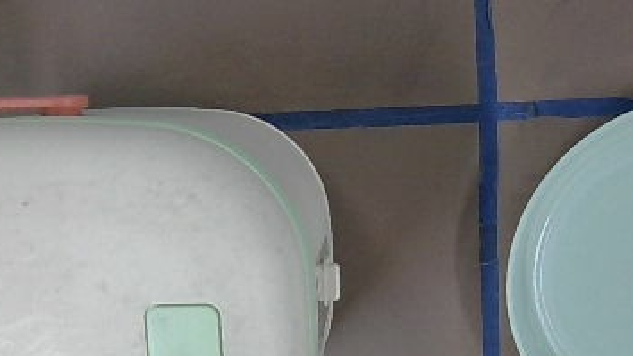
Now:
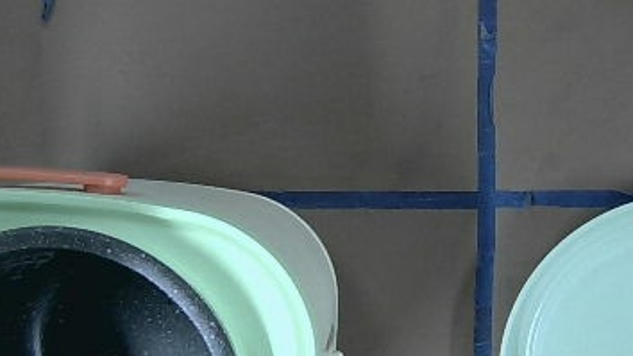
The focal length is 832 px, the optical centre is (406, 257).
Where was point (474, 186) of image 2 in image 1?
[475, 99]
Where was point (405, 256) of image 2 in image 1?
[404, 175]
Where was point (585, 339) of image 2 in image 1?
[594, 253]
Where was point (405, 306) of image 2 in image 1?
[406, 227]
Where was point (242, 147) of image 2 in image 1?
[229, 67]
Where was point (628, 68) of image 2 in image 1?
out of view
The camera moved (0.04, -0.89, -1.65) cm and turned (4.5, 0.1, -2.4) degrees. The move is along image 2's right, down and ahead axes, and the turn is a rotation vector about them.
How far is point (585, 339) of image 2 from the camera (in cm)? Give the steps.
Same point in image 1: (594, 253)
Lens distortion: small
Without the rotation = (594, 253) rotated by (-4.5, -0.1, 2.4) degrees = (592, 326)
Disparity in y = 326 - 339 = -13 px
Pixels from centre = 326 - 257 = 69 px
Depth = (focal length · move down - pixels from centre · move ahead) / disparity = (832 · (-0.89) - 69 · (-1.65)) / (-13) = (-740.48 - (-113.85)) / (-13) = -626.63 / (-13) = 48.2 cm
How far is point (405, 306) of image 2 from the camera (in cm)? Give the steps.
Same point in image 1: (406, 227)
Lens distortion: small
Without the rotation = (406, 227) rotated by (-4.5, -0.1, 2.4) degrees = (404, 292)
Disparity in y = 292 - 306 = -14 px
Pixels from centre = 292 - 257 = 35 px
Depth = (focal length · move down - pixels from centre · move ahead) / disparity = (832 · (-0.89) - 35 · (-1.65)) / (-14) = (-740.48 - (-57.75)) / (-14) = -682.73 / (-14) = 48.8 cm
